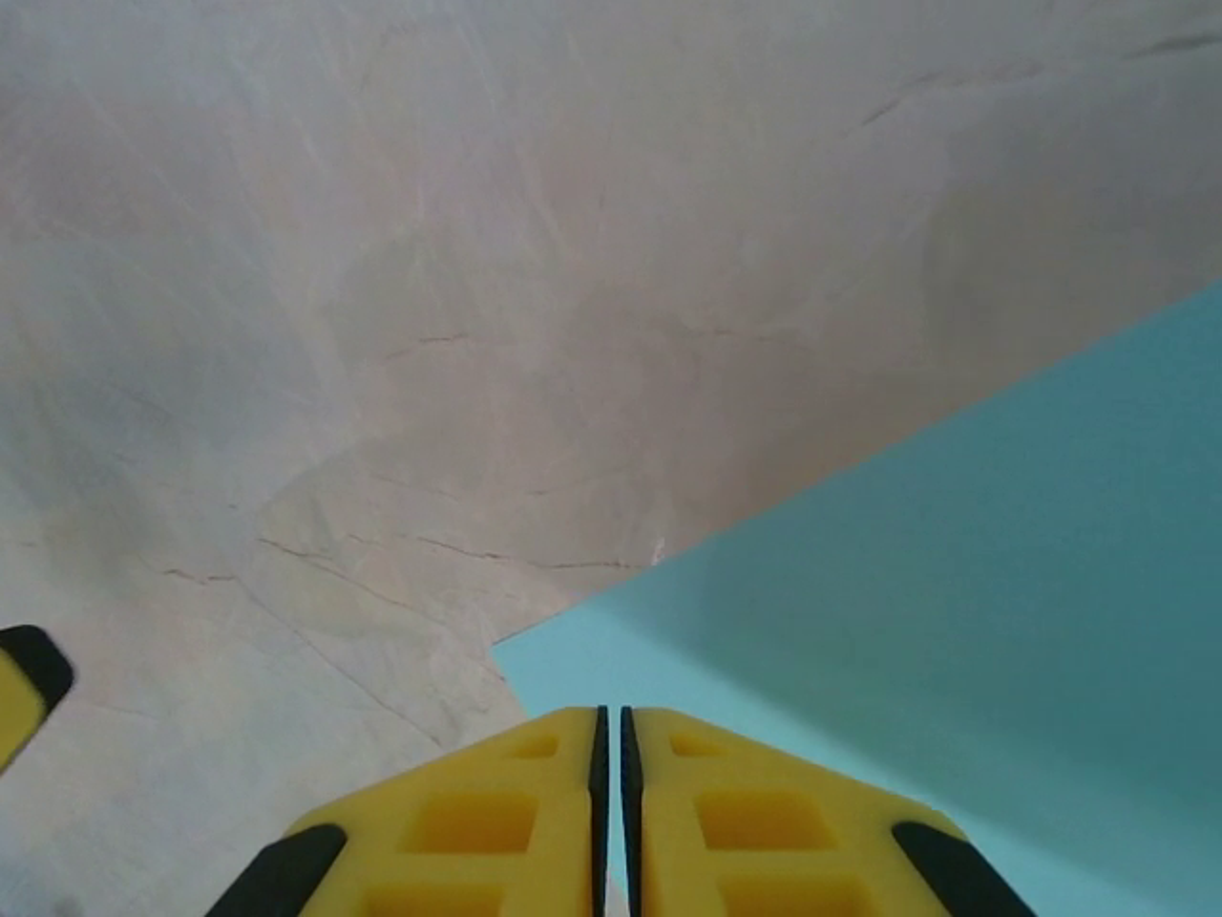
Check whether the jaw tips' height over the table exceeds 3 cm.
Nope
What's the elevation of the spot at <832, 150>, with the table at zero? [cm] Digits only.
0.0
